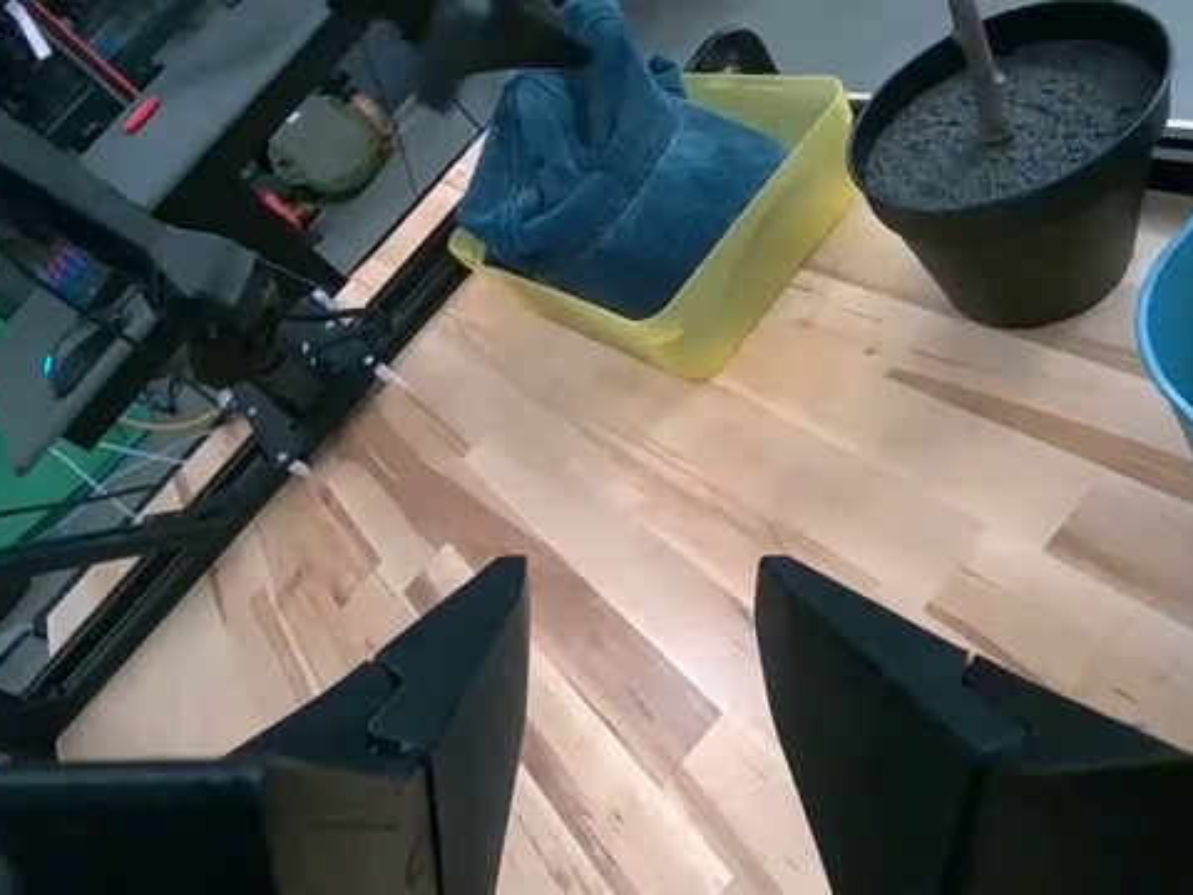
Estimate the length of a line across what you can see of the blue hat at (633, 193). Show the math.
Real size ≈ 16.1 cm
Edges: (502, 88), (708, 253)
Size in the image = √((708 - 502)² + (253 - 88)²) = 264 px
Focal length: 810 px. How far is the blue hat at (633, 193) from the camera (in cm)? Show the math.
Depth = focal length · real size / size in the image = 810 · 16.1 / 264 = 49.4 cm
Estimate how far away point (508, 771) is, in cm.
9.0
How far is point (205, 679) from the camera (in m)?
0.599
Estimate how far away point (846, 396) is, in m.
0.415
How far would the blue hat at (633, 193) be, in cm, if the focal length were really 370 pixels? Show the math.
Depth = focal length · real size / size in the image = 370 · 16.1 / 264 = 22.6 cm
